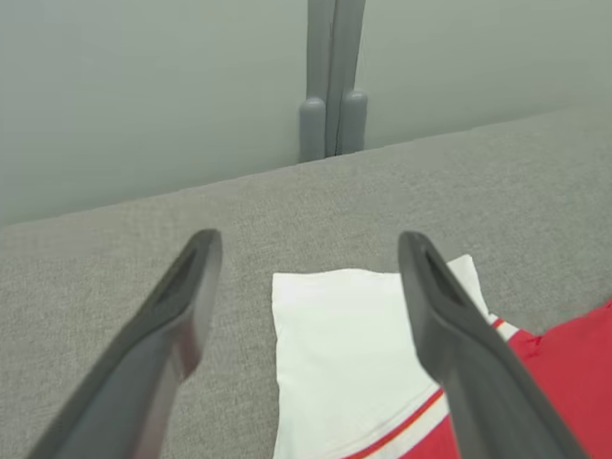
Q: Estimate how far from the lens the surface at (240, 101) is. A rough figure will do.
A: around 61 cm
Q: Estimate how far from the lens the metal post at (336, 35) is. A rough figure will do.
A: around 58 cm
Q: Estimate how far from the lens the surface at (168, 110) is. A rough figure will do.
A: around 59 cm
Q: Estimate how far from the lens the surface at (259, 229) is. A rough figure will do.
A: around 33 cm
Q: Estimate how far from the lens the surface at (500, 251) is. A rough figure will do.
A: around 31 cm
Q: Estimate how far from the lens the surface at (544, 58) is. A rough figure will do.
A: around 72 cm
